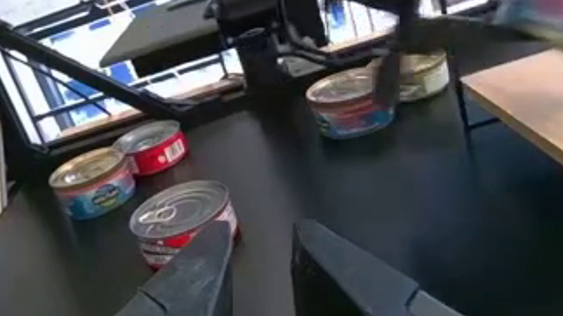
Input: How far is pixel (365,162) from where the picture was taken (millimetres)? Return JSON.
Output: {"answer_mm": 516}
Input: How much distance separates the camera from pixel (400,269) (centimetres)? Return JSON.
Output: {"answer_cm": 37}
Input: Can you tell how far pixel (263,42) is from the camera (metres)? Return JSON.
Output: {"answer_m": 0.74}
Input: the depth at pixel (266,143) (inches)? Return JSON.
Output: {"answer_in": 25}
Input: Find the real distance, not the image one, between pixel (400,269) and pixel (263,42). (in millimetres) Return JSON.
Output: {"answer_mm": 437}
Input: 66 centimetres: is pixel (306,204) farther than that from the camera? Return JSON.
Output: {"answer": false}
